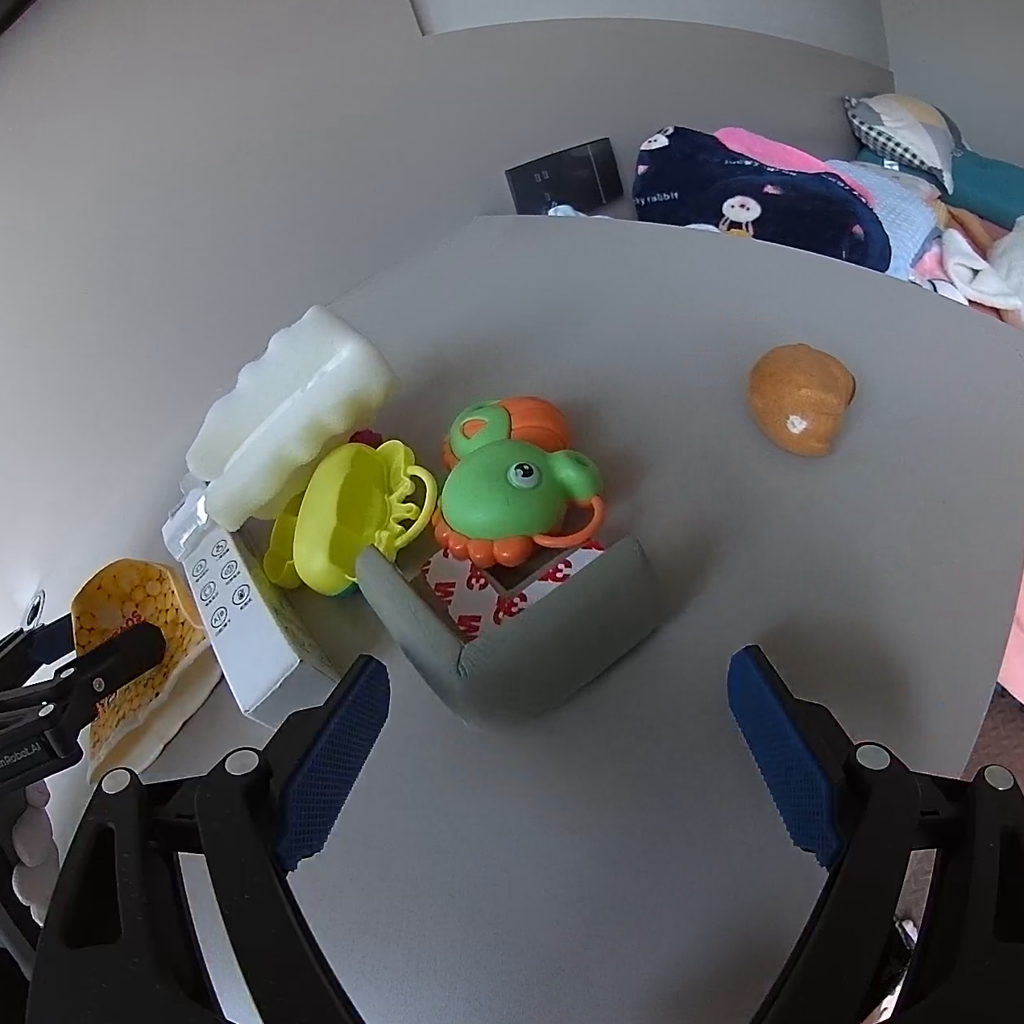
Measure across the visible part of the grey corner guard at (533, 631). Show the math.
True span ≈ 6.7 cm
Opposite edges: (392, 637), (657, 626)
Apparent span = sqrt((657 - 392)^2 + (637 - 626)^2) = 265 px
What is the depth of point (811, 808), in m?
0.065
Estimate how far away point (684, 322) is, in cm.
21.9
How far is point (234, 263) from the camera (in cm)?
29.3
